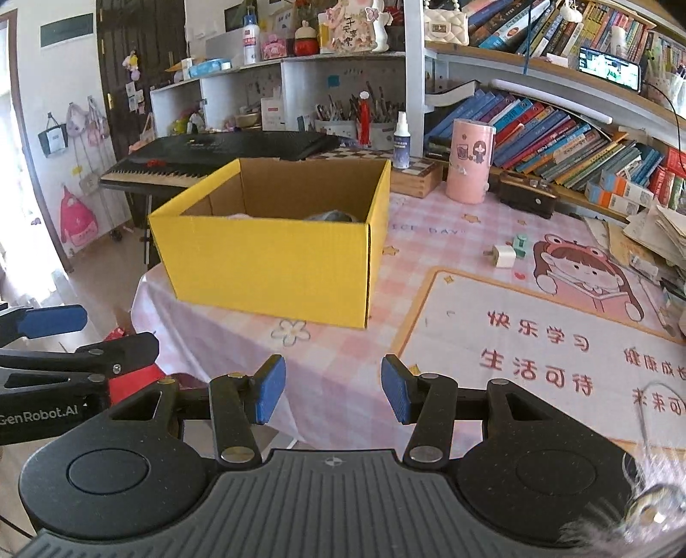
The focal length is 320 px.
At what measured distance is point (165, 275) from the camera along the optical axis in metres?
0.412

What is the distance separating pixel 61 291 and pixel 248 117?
1.854 meters

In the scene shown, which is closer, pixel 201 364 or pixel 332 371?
pixel 332 371

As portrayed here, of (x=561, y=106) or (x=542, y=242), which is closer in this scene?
(x=542, y=242)

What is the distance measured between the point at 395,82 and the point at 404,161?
468mm

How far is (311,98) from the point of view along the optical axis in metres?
0.920

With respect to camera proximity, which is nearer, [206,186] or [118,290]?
[206,186]

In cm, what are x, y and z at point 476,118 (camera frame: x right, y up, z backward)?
(34.8, 39.7, -63.5)

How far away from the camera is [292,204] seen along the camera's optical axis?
481 mm

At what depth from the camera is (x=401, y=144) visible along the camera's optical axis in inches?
22.47

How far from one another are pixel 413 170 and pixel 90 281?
214.7 cm

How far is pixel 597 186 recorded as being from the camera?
511 millimetres

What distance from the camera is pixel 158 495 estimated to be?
0.041m

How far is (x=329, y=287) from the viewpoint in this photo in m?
0.295

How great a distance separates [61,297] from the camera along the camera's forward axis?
1.617 m

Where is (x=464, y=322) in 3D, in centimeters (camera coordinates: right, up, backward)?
(14.3, -4.0, -32.1)

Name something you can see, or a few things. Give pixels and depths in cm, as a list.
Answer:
- pink canister (469,161): 52.6 cm
- small white plug (503,256): 38.5 cm
- desk (352,378): 27.4 cm
- picture mat (540,338): 29.2 cm
- small spray bottle (401,141): 56.9 cm

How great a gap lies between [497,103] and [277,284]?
671 millimetres
